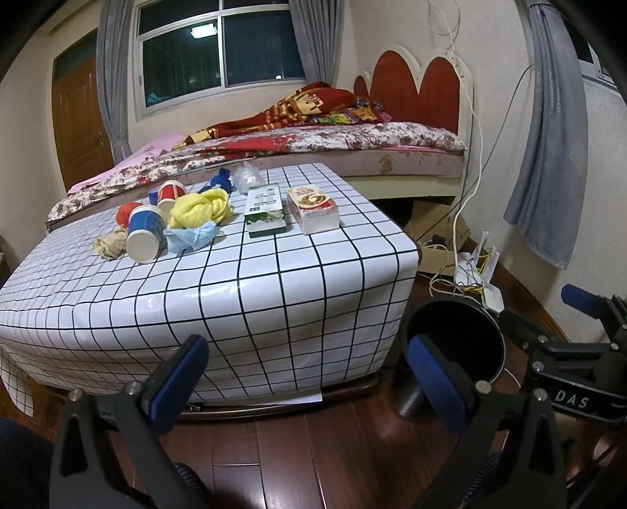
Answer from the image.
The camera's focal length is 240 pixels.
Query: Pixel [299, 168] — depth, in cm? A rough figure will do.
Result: 64
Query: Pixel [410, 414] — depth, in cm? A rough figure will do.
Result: 45
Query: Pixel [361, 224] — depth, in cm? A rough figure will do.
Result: 33
